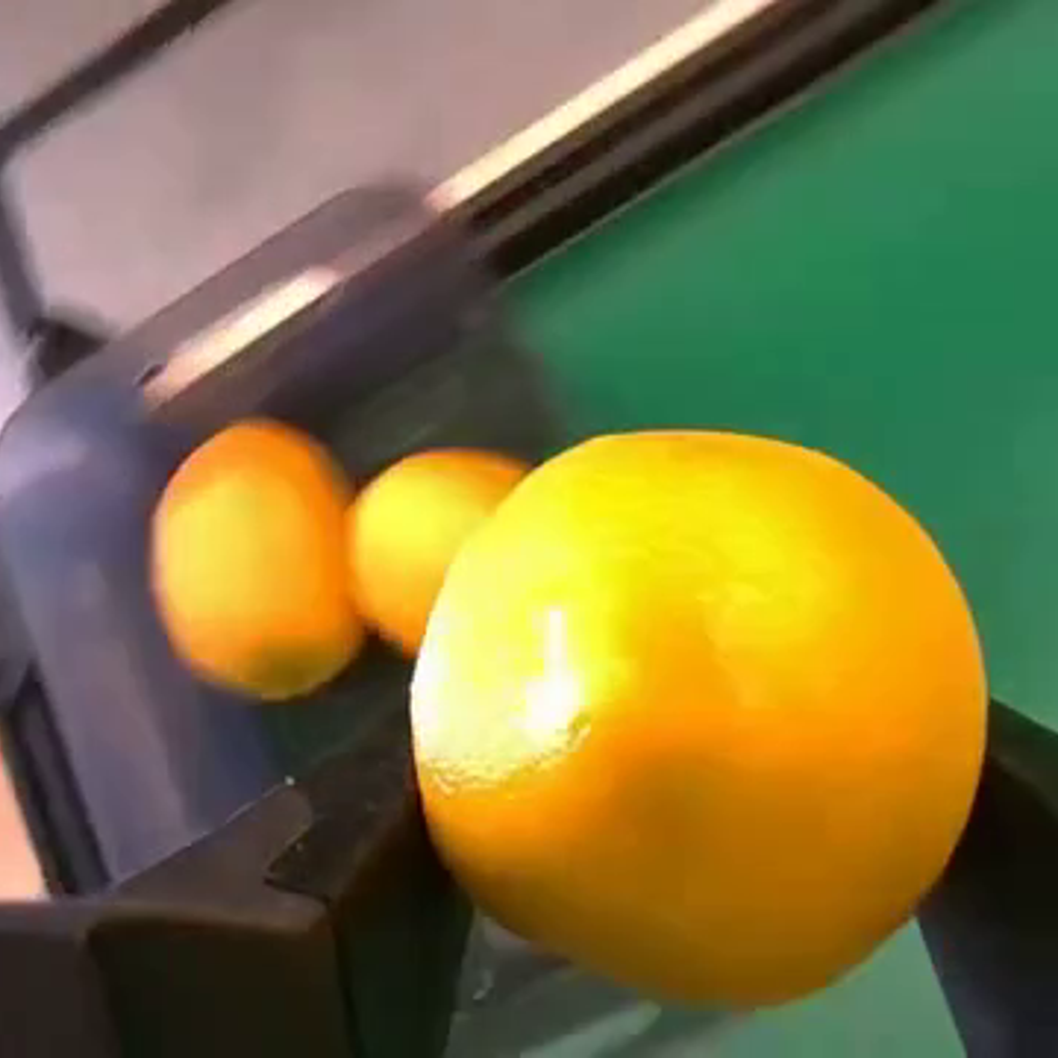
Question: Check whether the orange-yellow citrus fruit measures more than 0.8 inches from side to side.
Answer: Yes.

